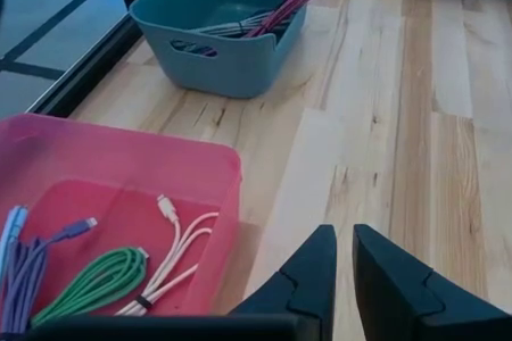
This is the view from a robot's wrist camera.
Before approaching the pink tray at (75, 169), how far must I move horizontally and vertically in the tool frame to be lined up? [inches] Left by 8.2 in, down by 1.6 in.
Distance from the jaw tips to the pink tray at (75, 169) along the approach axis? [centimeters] 19.4 cm.
